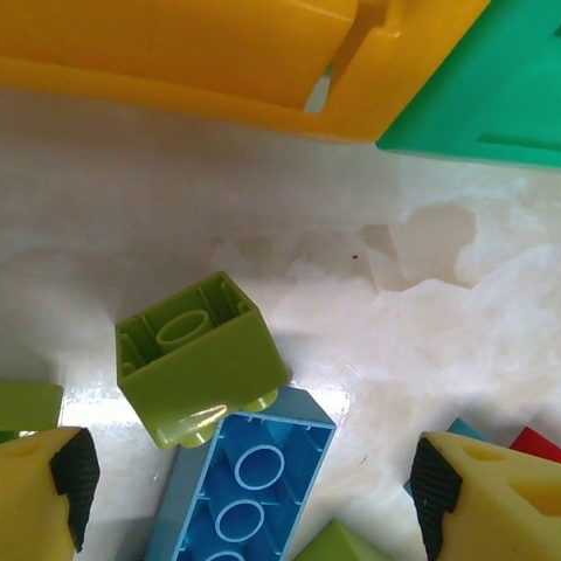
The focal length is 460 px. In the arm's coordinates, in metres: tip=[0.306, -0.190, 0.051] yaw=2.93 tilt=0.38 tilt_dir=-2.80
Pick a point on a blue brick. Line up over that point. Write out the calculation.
Blue brick: pixel (237, 491)
Where the gripper would land: (237, 424)
Error right in the picture ~ 0.002 m
Error up in the picture ~ -0.024 m
Picture right, in the arm's axes = (cos(yaw), sin(yaw)) = (cos(2.93), sin(2.93)) = (-0.978, 0.210)
Picture up, in the arm's axes = (-sin(yaw), cos(yaw)) = (-0.210, -0.978)
Move = error right * picture right + error up * picture up = 0.002 * (-0.978, 0.210) + (-0.024) * (-0.210, -0.978) = (0.003, 0.024) m
New position = tip + move = (0.306, -0.190) + (0.003, 0.024) = (0.309, -0.166) m
Length of the move = sqrt(0.003**2 + 0.024**2) = 0.024 m
Lined up before the move (within 0.02 m)? 0.024 >= 0.02, so no
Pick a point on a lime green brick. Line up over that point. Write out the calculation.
Lime green brick: pixel (199, 359)
Where the gripper would land: (237, 424)
Error right in the picture ~ -0.009 m
Error up in the picture ~ 0.019 m
Picture right, in the arm's axes = (cos(yaw), sin(yaw)) = (cos(2.93), sin(2.93)) = (-0.978, 0.210)
Picture up, in the arm's axes = (-sin(yaw), cos(yaw)) = (-0.210, -0.978)
Move = error right * picture right + error up * picture up = -0.009 * (-0.978, 0.210) + 0.019 * (-0.210, -0.978) = (0.005, -0.020) m
New position = tip + move = (0.306, -0.190) + (0.005, -0.020) = (0.311, -0.210) m
Length of the move = sqrt(0.005**2 + (-0.020)**2) = 0.021 m
Lined up before the move (within 0.02 m)? 0.021 >= 0.02, so no
